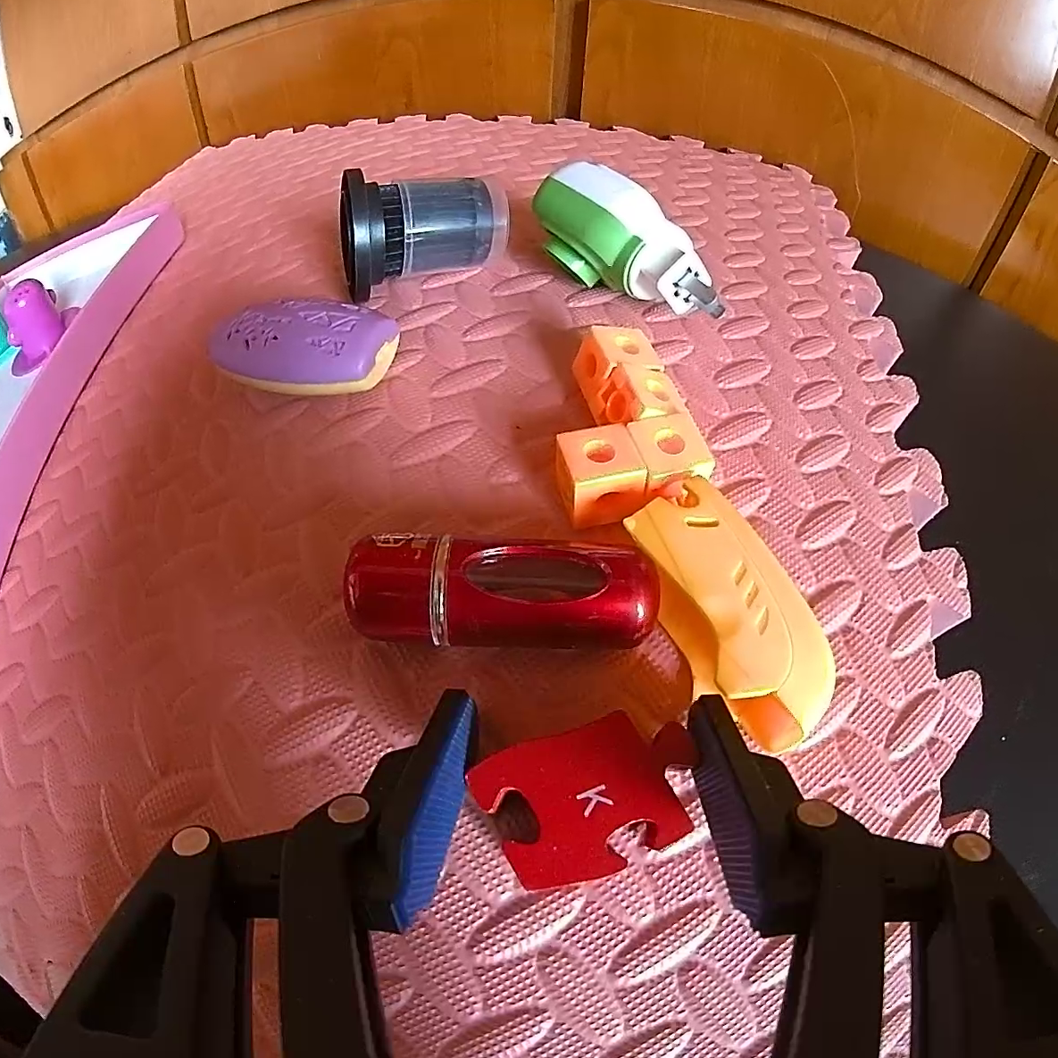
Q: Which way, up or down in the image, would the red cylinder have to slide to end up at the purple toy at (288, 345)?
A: Up.
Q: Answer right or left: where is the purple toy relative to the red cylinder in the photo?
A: Left.
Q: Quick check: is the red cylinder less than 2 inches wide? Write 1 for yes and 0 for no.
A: 1
